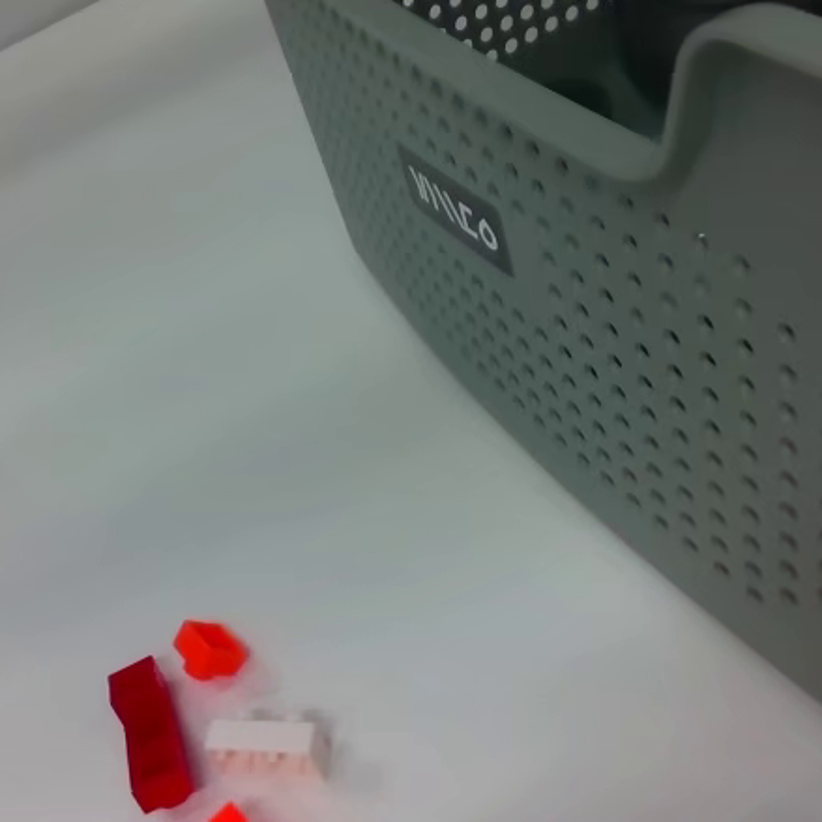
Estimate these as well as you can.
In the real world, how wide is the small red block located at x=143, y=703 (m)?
I'd say 0.016 m.

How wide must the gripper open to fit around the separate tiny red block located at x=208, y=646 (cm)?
Somewhere near 2.1 cm.

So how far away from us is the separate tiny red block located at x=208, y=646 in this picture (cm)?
About 33.7 cm from the camera.

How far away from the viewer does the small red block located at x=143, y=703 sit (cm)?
Depth: 33.4 cm.

